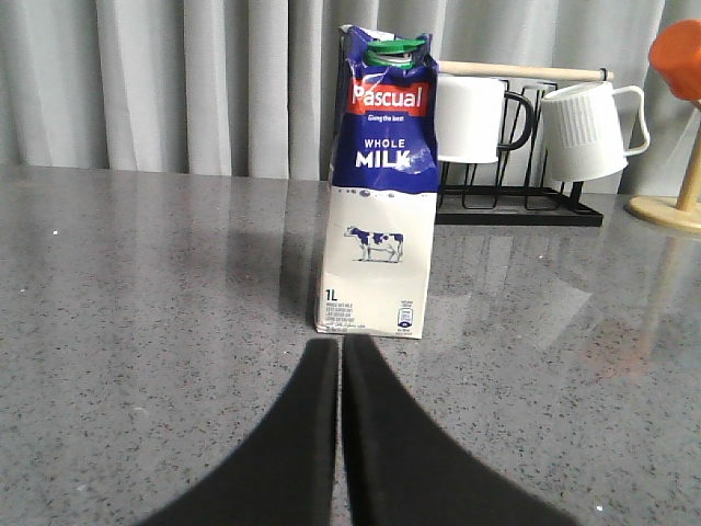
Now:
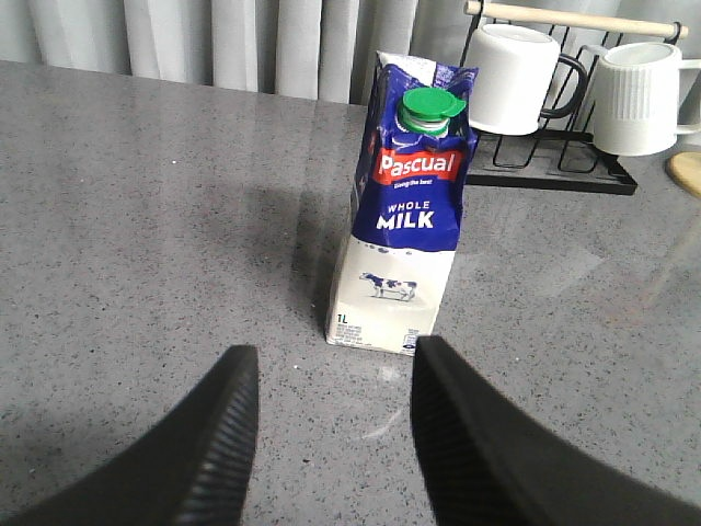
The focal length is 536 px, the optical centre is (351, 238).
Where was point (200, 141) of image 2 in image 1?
[177, 205]
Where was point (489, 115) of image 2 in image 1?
[453, 148]
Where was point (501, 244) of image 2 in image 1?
[483, 260]
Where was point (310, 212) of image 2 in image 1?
[289, 245]
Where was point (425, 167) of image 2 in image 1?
[395, 102]
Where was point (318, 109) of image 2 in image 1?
[290, 184]
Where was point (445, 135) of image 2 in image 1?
[410, 67]
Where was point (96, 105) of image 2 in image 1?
[73, 187]
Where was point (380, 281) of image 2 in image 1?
[366, 235]
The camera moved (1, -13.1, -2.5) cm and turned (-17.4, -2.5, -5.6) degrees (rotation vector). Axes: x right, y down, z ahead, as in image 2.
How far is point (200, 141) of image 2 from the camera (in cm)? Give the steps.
In image 1: (177, 205)
Lens distortion: small
Without the rotation = (177, 205) rotated by (17.4, 2.5, 5.6) degrees = (204, 18)
Disparity in y = 18 - 141 = -123 px
Pixels from centre = 18 - 238 = -220 px
Depth = (focal length × move down - pixels from centre × move ahead) / disparity = (536 × (-13.1) - (-220) × (-2.5)) / (-123) = (-7021.6 - 550) / (-123) = -7571.6 / (-123) = 61.6 cm
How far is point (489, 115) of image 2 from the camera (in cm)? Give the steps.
In image 1: (453, 148)
Lens distortion: small
Without the rotation = (453, 148) rotated by (17.4, 2.5, 5.6) degrees = (507, -23)
Disparity in y = -23 - 115 = -138 px
Pixels from centre = -23 - 238 = -261 px
Depth = (focal length × move down - pixels from centre × move ahead) / disparity = (536 × (-13.1) - (-261) × (-2.5)) / (-138) = (-7021.6 - 652.5) / (-138) = -7674.1 / (-138) = 55.6 cm
